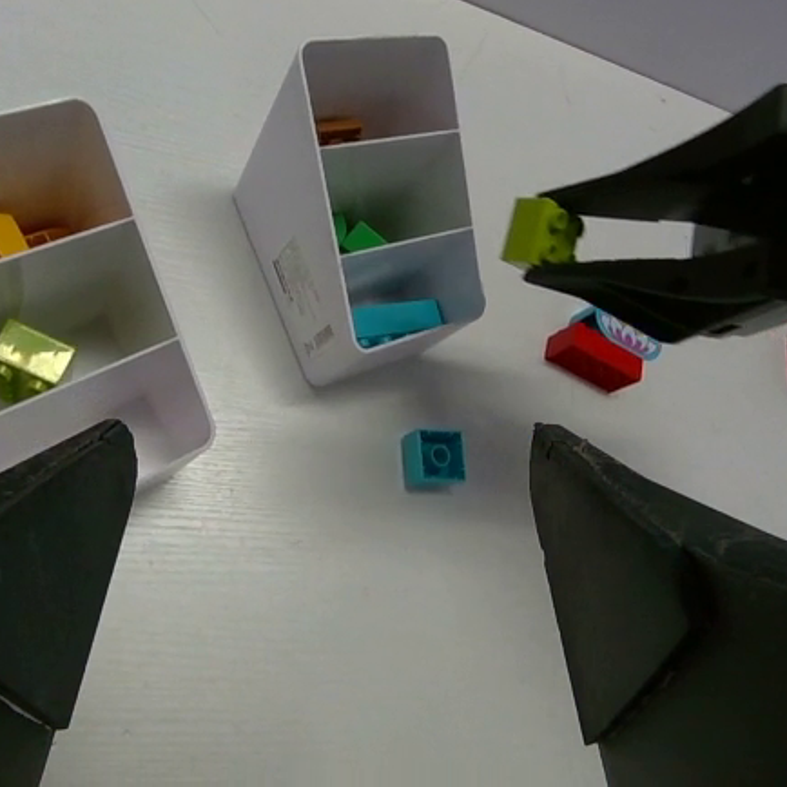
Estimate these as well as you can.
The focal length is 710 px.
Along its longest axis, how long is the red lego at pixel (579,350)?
Approx. 6.7 centimeters
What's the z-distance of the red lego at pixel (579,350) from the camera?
Approx. 50.2 centimeters
